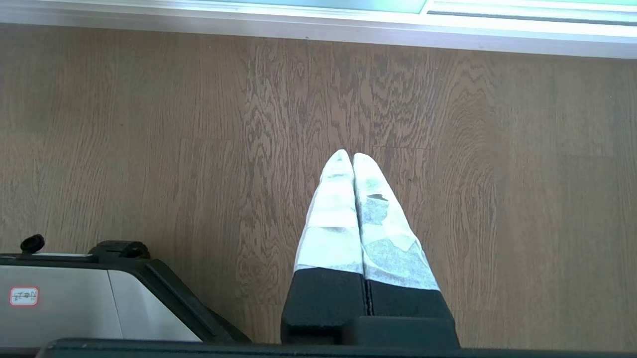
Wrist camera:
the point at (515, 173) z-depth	66.2 cm.
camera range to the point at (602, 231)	66.4 cm.
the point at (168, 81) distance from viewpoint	66.0 cm.
